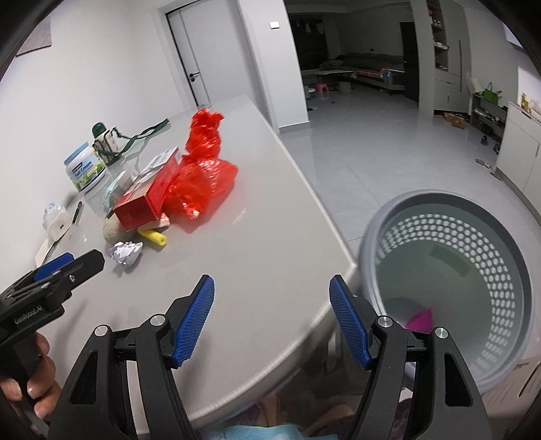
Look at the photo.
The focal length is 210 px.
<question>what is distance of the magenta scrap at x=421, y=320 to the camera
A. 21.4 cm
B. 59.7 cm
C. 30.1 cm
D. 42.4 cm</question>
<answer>C. 30.1 cm</answer>
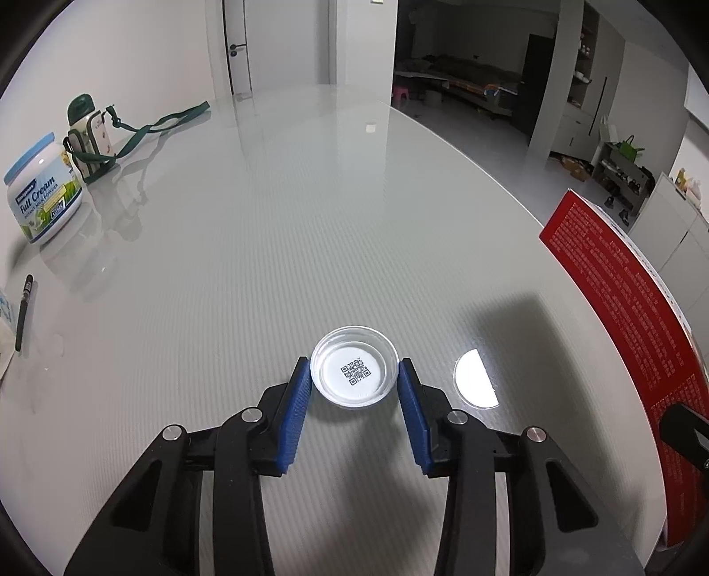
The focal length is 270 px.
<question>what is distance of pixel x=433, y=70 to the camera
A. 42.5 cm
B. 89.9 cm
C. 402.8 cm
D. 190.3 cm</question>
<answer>C. 402.8 cm</answer>
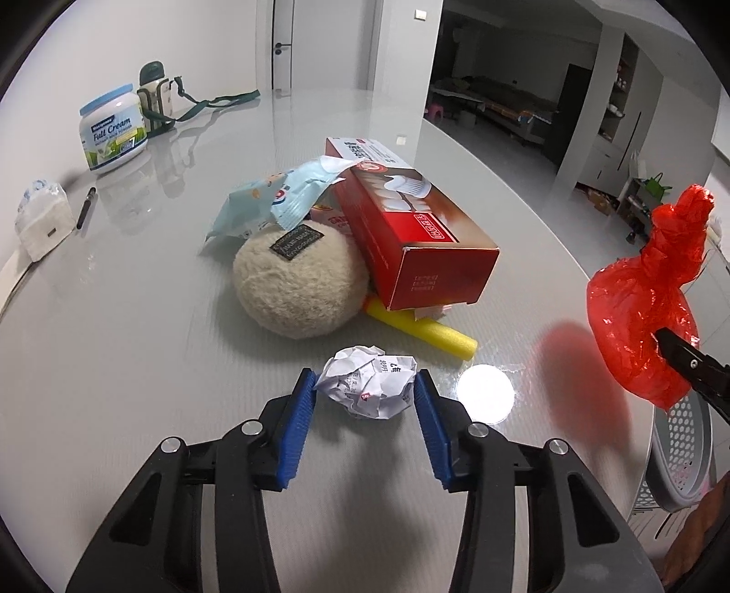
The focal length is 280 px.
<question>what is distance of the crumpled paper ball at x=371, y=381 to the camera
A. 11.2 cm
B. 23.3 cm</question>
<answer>A. 11.2 cm</answer>
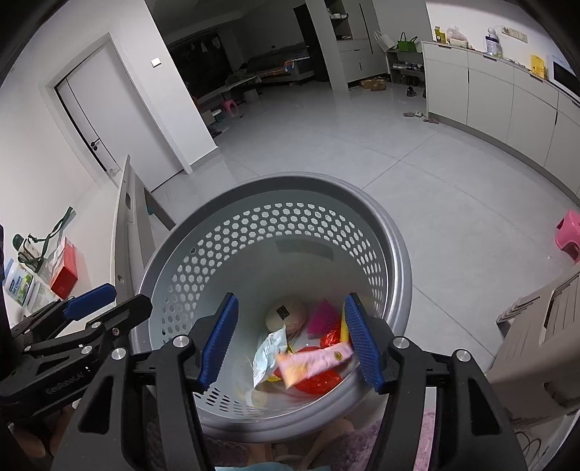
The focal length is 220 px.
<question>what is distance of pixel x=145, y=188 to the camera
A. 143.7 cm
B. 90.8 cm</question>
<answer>B. 90.8 cm</answer>
